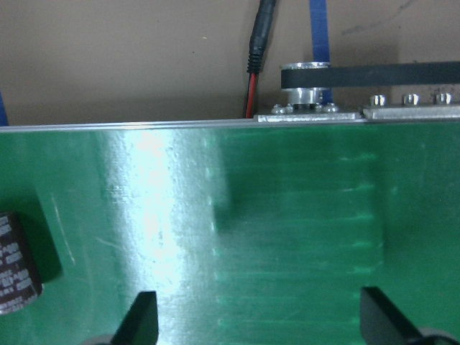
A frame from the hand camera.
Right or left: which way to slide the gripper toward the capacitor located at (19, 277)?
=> For the capacitor located at (19, 277), it's left.
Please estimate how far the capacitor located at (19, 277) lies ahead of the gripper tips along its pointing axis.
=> Something like 3.5cm.
